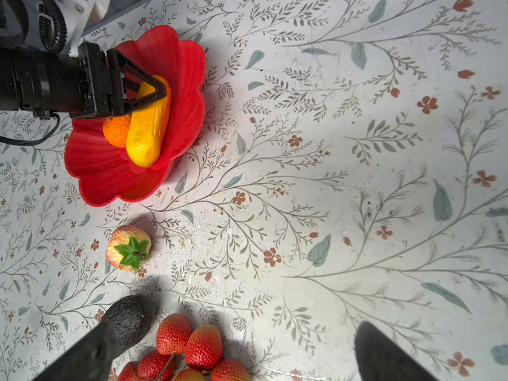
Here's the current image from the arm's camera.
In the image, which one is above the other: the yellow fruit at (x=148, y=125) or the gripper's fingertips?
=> In the image, the yellow fruit at (x=148, y=125) is above the gripper's fingertips.
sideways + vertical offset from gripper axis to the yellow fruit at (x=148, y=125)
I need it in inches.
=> Shift 5.0 in to the left and 1.0 in up.
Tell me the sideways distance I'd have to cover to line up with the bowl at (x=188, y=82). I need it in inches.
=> 3.0 in to the left or so.
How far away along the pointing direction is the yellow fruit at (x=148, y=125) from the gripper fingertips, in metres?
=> Approx. 0.275 m.
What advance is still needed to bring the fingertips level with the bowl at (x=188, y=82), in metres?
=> 0.319 m along the approach axis.
